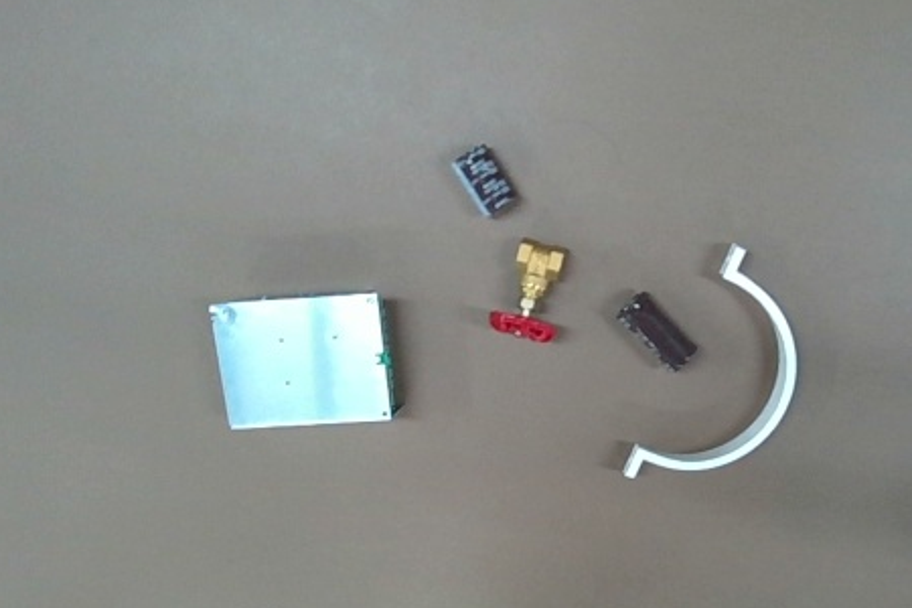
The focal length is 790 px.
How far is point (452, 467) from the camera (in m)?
0.651
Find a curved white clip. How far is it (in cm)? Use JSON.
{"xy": [728, 452], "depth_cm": 61.9}
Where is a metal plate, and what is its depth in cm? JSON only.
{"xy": [305, 361], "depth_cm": 59.8}
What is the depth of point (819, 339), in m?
0.620
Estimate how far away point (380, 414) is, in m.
0.605
